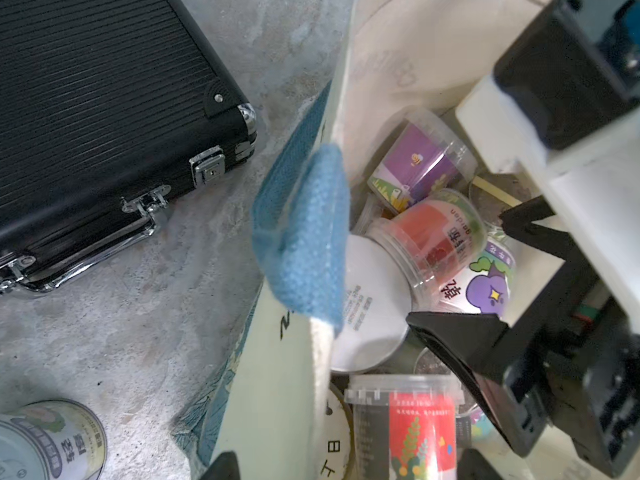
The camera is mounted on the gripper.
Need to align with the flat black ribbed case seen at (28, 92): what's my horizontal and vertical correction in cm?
left 20.7 and up 8.6
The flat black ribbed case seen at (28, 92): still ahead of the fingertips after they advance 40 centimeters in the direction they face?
No.
